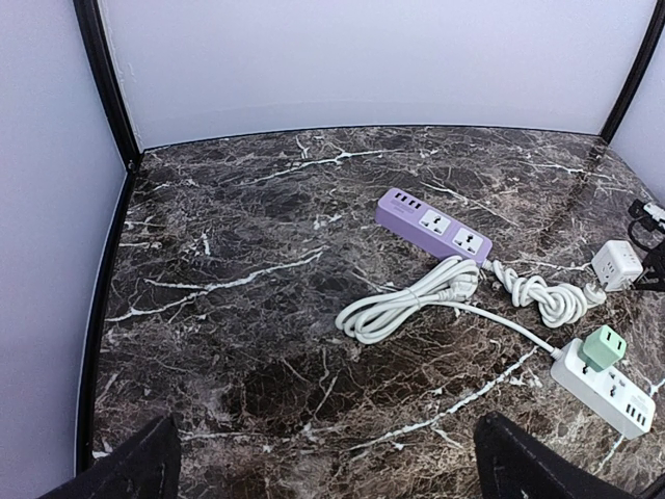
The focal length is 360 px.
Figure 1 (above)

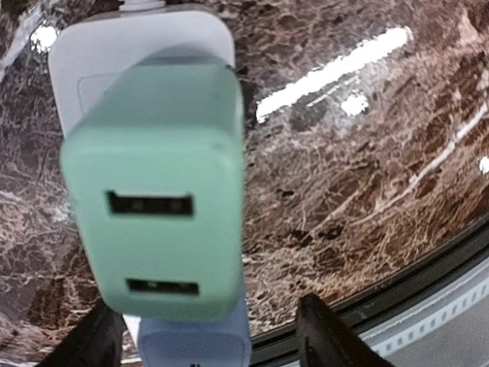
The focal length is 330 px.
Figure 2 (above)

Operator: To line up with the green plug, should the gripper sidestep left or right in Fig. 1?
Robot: right
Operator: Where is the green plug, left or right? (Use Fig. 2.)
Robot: left
